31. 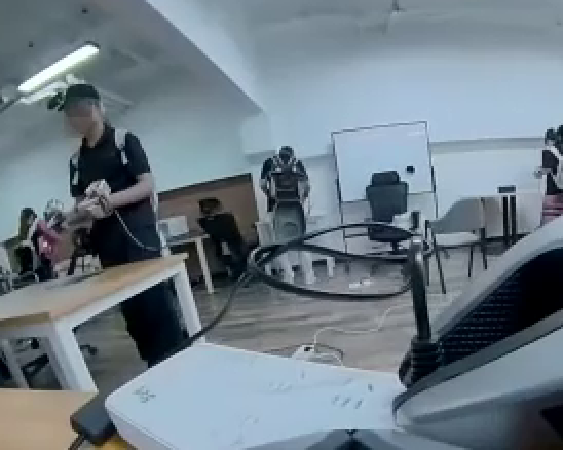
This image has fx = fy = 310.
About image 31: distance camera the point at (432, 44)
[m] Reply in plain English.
Close to 3.47 meters.

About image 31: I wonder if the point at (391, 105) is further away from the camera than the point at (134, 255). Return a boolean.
true

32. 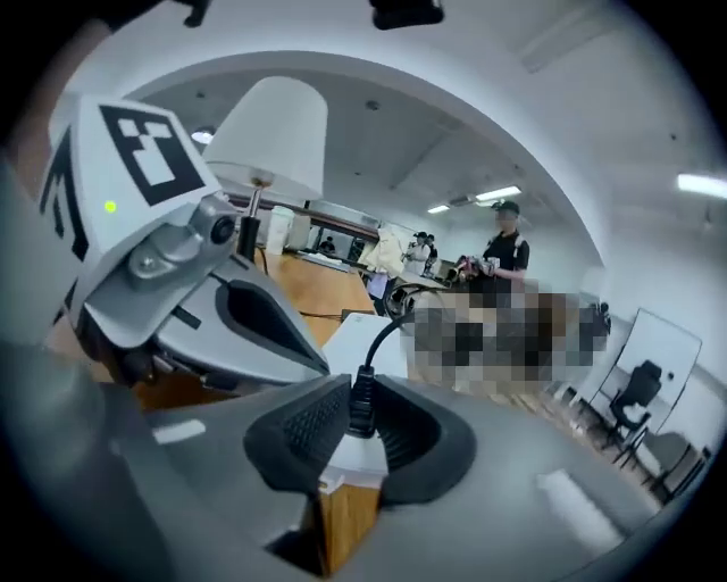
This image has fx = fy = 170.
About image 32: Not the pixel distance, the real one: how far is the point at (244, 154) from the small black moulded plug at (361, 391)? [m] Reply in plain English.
Estimated: 0.26 meters.

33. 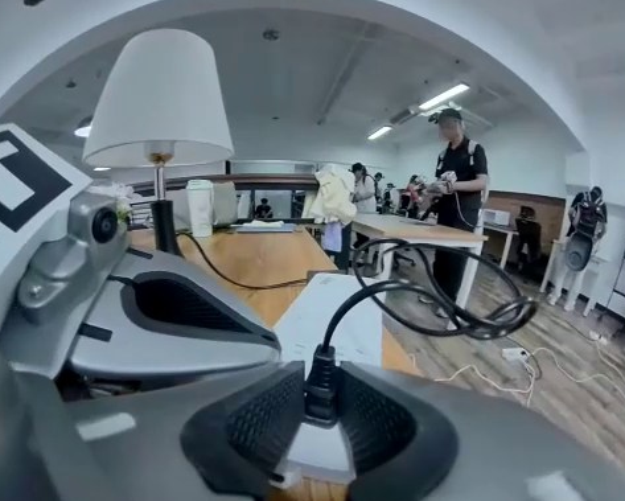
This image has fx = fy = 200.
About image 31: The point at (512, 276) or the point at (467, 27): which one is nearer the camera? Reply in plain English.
Pretty sure it's the point at (512, 276).

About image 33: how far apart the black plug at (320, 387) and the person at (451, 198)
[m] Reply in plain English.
That's roughly 1.75 meters.

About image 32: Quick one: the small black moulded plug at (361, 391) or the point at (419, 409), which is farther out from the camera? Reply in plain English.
The small black moulded plug at (361, 391) is the farther one.

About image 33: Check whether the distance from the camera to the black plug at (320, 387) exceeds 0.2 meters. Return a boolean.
false

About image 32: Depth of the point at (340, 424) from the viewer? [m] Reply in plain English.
Roughly 0.09 meters from the viewpoint.

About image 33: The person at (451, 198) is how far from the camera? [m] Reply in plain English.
That's 1.37 meters.

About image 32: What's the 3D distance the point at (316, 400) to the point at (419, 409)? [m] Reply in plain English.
Just about 0.05 meters.

